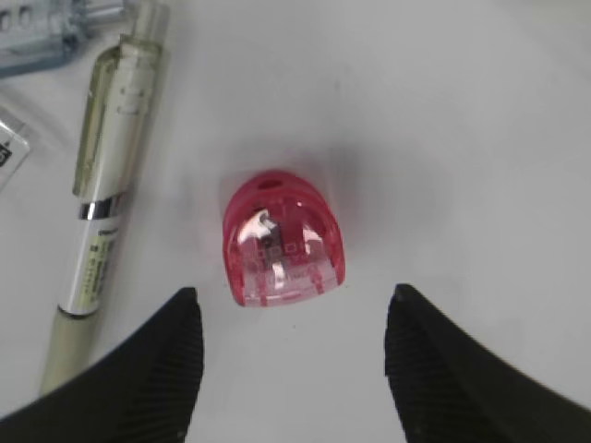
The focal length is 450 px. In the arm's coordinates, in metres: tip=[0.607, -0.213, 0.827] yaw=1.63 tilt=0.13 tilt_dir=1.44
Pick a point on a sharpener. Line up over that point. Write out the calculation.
Sharpener: at (284, 240)
Going straight down, the gripper lands at: (283, 259)
Error right in the picture ≈ 0.000 m
Error up in the picture ≈ 0.007 m
Picture right, in the arm's axes = (cos(yaw), sin(yaw)) = (cos(1.63), sin(1.63)) = (-0.059, 0.998)
Picture up, in the arm's axes = (-sin(yaw), cos(yaw)) = (-0.998, -0.059)
Move = error right · picture right + error up · picture up = 0.000 · (-0.059, 0.998) + 0.007 · (-0.998, -0.059) = (-0.007, 0.000) m
Goal = tip + move = (0.607, -0.213) + (-0.007, 0.000) = (0.600, -0.213) m
Length of the move = √((-0.007)² + 0.000²) = 0.007 m
Lined up already (within 0.02 m)? 0.007 < 0.02, so yes
